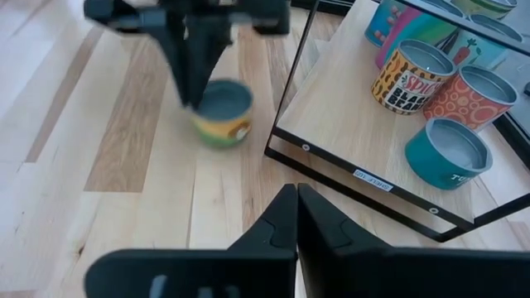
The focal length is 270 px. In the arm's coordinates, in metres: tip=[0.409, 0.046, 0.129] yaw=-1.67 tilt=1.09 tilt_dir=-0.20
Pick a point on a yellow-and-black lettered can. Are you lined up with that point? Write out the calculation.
Yellow-and-black lettered can: at (410, 78)
Where the gripper would land if lowered vertically: (249, 288)
Error right in the picture ≈ 0.151 m
Error up in the picture ≈ 0.189 m
Picture right, in the arm's axes = (cos(yaw), sin(yaw)) = (cos(-1.67), sin(-1.67)) = (-0.099, -0.995)
Picture up, in the arm's axes = (-sin(yaw), cos(yaw)) = (0.995, -0.099)
Move = error right × picture right + error up × picture up = 0.151 × (-0.099, -0.995) + 0.189 × (0.995, -0.099) = (0.173, -0.169) m
New position = tip + move = (0.409, 0.046) + (0.173, -0.169) = (0.582, -0.123) m
Distance to move = √(0.173² + (-0.169)²) = 0.242 m
Lined up (within 0.02 m)? 0.242 ≥ 0.02, so no
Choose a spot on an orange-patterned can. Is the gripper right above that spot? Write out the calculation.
Orange-patterned can: at (475, 98)
Where the gripper would land if lowered vertically: (249, 288)
Error right in the picture ≈ 0.212 m
Error up in the picture ≈ 0.163 m
Picture right, in the arm's axes = (cos(yaw), sin(yaw)) = (cos(-1.67), sin(-1.67)) = (-0.099, -0.995)
Picture up, in the arm's axes = (-sin(yaw), cos(yaw)) = (0.995, -0.099)
Move = error right × picture right + error up × picture up = 0.212 × (-0.099, -0.995) + 0.163 × (0.995, -0.099) = (0.141, -0.227) m
New position = tip + move = (0.409, 0.046) + (0.141, -0.227) = (0.550, -0.181) m
Distance to move = √(0.141² + (-0.227)²) = 0.267 m
Lined up (within 0.02 m)? 0.267 ≥ 0.02, so no
